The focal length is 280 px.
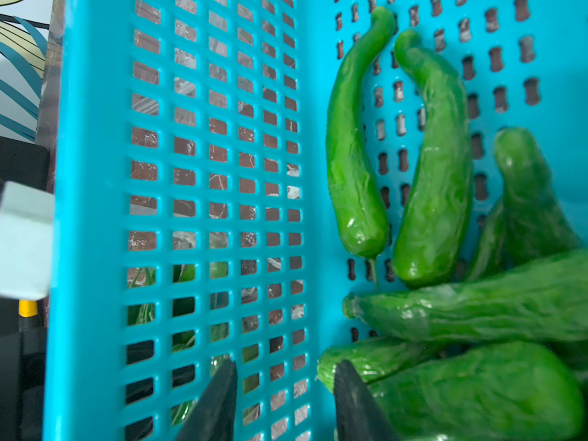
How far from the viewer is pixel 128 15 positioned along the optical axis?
9.6 centimetres

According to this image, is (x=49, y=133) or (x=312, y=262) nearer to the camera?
(x=312, y=262)

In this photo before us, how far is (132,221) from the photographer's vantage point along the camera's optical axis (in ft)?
0.310

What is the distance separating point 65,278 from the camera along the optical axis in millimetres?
82

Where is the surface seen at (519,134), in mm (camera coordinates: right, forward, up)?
(69, 89, 25)

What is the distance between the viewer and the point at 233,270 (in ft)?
0.393

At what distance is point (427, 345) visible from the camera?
4.19 inches

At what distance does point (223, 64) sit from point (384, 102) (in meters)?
0.079

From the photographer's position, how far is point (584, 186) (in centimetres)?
10.1

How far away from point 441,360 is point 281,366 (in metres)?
0.074

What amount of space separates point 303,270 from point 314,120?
3.12 inches

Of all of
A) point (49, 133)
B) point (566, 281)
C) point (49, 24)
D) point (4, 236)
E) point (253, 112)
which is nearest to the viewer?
point (566, 281)

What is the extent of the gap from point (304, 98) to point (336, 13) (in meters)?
0.048

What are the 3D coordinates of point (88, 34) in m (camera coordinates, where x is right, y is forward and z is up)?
(-0.067, 0.088, 0.057)

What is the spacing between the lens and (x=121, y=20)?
3.72 inches

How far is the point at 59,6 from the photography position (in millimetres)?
433

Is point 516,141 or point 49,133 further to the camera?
point 49,133

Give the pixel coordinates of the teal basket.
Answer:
(193, 141)
